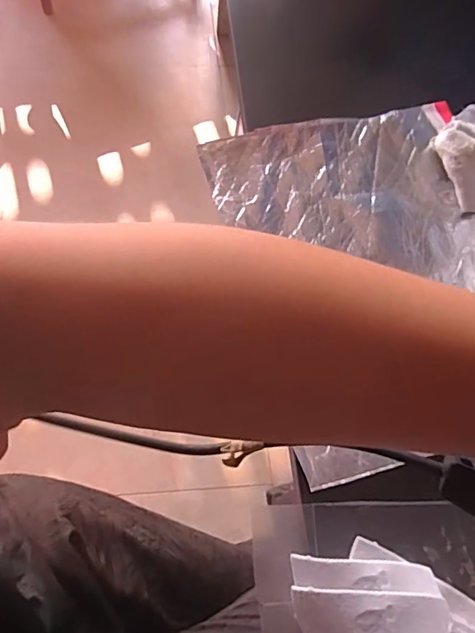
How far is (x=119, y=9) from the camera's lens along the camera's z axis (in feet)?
5.347

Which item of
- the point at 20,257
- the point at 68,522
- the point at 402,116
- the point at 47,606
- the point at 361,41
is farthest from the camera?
the point at 361,41

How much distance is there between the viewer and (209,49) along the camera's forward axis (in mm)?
1555

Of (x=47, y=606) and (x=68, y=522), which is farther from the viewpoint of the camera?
(x=68, y=522)

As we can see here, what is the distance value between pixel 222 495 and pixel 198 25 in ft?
4.630

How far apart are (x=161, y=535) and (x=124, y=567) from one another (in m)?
0.056

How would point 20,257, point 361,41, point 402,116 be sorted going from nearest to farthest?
1. point 20,257
2. point 402,116
3. point 361,41

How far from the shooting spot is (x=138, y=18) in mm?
1631

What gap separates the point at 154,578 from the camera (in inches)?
18.25

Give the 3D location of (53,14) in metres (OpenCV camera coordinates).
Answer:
(-0.591, -0.957, 1.516)

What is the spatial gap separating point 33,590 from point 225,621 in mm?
185

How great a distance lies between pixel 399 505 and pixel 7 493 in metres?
0.336

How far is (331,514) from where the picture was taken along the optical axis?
338 millimetres

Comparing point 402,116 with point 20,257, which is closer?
point 20,257

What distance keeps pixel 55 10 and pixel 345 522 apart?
172.6 centimetres

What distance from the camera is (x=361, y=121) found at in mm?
479

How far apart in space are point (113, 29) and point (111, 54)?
78 mm

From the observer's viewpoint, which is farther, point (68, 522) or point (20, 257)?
point (68, 522)

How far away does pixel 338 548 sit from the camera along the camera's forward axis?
1.078ft

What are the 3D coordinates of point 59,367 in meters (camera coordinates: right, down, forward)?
(-0.053, 0.015, 0.142)

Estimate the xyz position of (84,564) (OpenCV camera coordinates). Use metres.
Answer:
(-0.131, 0.207, 0.419)

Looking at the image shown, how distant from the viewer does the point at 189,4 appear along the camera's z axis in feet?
5.468

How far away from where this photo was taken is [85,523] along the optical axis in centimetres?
44.4
